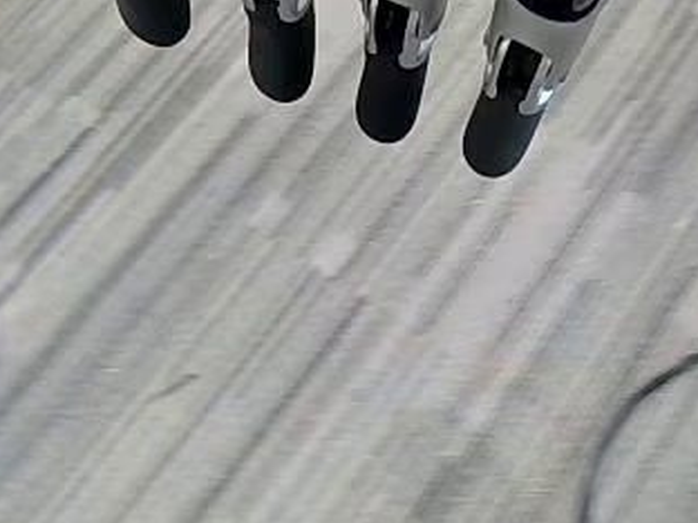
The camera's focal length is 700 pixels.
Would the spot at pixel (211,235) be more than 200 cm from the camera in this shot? no
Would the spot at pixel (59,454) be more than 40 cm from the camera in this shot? yes
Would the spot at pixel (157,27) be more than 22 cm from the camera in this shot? no
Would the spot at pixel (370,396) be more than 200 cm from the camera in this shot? no
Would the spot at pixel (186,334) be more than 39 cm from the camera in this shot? yes
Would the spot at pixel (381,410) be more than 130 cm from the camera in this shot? no
